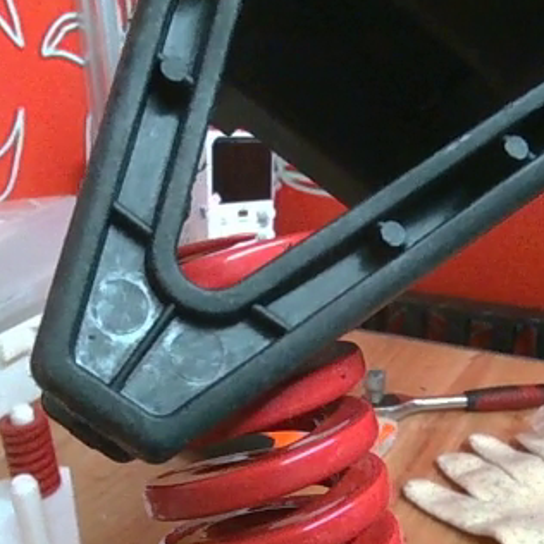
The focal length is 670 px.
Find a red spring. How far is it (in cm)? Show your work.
Pixel: (24, 429)
Endpoints: (19, 407), (39, 489)
Size in the image = √((39 − 19)² + (489 − 407)²) = 84 px
Actual size ≈ 5.3 cm
Depth = focal length × actual size / size in the image = 670 × 5.3 / 84 = 42.3 cm
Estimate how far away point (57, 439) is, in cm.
51.0
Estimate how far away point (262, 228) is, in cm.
69.5
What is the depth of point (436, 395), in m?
0.55
